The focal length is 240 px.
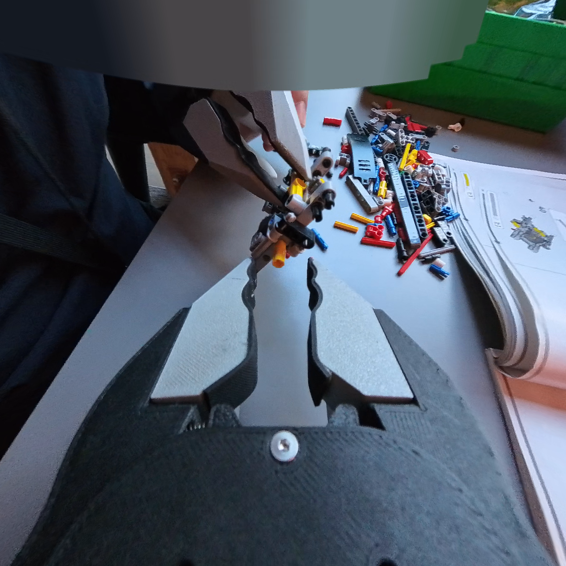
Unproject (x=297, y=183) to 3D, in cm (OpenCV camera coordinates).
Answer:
(0.8, -5.4, 13.0)

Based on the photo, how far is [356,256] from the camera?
8.52 inches

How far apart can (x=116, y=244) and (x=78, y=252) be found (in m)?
0.039

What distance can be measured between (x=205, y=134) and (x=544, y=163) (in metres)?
0.431

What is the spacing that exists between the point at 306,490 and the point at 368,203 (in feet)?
0.802

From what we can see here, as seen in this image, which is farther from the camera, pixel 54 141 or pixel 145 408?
pixel 54 141

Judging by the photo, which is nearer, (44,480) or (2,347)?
(44,480)

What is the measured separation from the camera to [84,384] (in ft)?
0.490

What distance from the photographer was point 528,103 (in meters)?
0.328

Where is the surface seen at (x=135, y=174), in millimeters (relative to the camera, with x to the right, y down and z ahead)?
(-241, -177, 387)

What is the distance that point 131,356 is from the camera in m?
0.160

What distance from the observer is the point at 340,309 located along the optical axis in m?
0.094

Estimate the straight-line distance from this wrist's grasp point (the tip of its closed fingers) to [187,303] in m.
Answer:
0.084

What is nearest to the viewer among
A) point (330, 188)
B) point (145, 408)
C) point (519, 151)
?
point (145, 408)

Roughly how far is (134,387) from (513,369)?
0.223 meters

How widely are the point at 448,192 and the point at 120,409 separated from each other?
336 millimetres

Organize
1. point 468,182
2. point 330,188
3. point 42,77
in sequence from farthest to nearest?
point 468,182, point 42,77, point 330,188

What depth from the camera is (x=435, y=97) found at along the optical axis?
35.6 centimetres

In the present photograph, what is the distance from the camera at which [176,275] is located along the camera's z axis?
193 mm

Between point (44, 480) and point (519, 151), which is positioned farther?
point (519, 151)

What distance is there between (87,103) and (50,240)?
11.0cm

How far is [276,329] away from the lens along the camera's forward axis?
17.7 centimetres

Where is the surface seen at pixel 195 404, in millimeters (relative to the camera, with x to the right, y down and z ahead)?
(-23, 32, 62)

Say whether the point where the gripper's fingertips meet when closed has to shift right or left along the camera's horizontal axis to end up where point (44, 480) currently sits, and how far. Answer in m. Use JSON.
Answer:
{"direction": "left", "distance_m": 0.125}

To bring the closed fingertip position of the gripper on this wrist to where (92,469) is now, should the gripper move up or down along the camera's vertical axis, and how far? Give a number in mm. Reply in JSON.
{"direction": "down", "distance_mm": 53}

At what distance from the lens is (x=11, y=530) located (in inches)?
4.55

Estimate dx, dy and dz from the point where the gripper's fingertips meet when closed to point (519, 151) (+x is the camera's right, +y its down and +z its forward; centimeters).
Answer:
(32.4, -16.7, 17.2)
